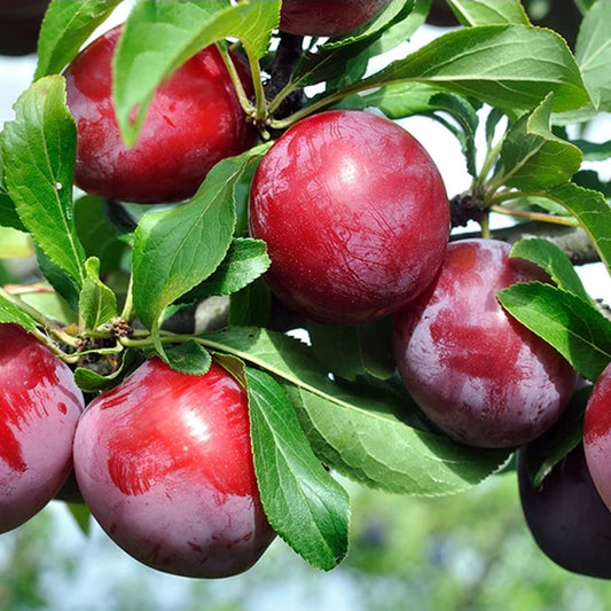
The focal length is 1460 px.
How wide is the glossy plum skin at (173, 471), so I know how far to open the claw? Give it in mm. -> approx. 51 mm
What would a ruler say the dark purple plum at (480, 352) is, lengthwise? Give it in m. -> approx. 0.051 m
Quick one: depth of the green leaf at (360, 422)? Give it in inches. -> approx. 14.5 in
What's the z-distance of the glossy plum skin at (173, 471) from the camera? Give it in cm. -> approx. 33.8 cm
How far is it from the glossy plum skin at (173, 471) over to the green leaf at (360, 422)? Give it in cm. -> approx. 5.5 cm
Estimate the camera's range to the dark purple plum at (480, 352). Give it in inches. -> approx. 14.2 in
